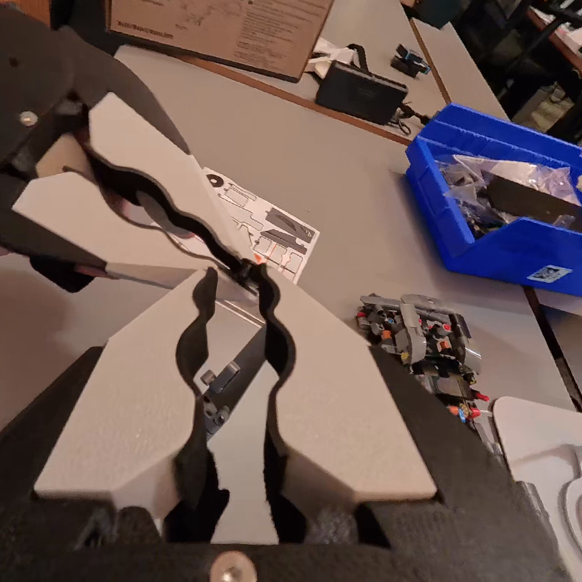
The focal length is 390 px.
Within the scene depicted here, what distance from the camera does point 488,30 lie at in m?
2.290

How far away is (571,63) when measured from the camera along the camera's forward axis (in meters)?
2.323

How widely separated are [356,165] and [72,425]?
0.558m

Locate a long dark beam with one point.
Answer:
(235, 375)

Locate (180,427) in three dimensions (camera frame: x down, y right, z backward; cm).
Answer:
(2.6, -2.1, -7.0)

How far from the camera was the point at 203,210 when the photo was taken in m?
0.163

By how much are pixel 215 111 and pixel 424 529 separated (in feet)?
1.757

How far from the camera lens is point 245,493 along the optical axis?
259mm

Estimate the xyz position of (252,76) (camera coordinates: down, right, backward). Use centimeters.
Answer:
(-31.5, -6.2, -58.6)

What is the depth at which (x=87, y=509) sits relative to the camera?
5.5 centimetres

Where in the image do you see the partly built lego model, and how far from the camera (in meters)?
(421, 340), 0.338 meters

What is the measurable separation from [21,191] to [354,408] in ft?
0.472

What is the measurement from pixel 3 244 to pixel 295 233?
0.325 meters

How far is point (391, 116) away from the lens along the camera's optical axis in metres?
0.650

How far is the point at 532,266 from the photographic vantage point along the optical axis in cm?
52.1

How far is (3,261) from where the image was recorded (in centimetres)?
27.4

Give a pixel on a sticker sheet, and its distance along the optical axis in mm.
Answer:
(276, 230), 427 mm
